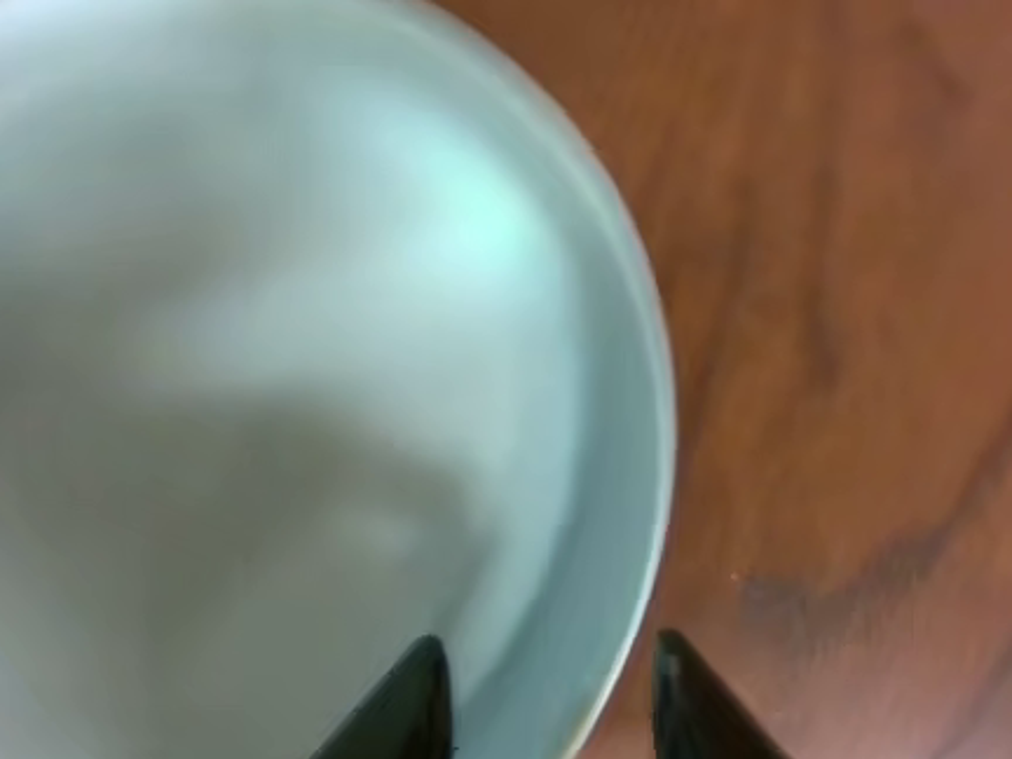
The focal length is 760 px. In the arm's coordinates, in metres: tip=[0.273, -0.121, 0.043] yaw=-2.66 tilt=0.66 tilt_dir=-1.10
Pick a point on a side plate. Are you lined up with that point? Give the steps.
Side plate: at (195, 399)
Where the gripper would land if lowered straight down: (534, 667)
Offset right in the image ≈ -0.067 m
Offset up in the image ≈ 0.050 m
Image right, in the arm's axes = (cos(yaw), sin(yaw)) = (cos(-2.66), sin(-2.66)) = (-0.886, -0.463)
Image up, in the arm's axes = (-sin(yaw), cos(yaw)) = (0.463, -0.886)
Move = offset right × image right + offset up × image up = -0.067 × (-0.886, -0.463) + 0.050 × (0.463, -0.886) = (0.083, -0.013) m
New position = tip + move = (0.273, -0.121) + (0.083, -0.013) = (0.356, -0.134) m
Length of the move = √(0.083² + (-0.013)²) = 0.084 m
Lined up (within 0.02 m)? 0.084 ≥ 0.02, so no
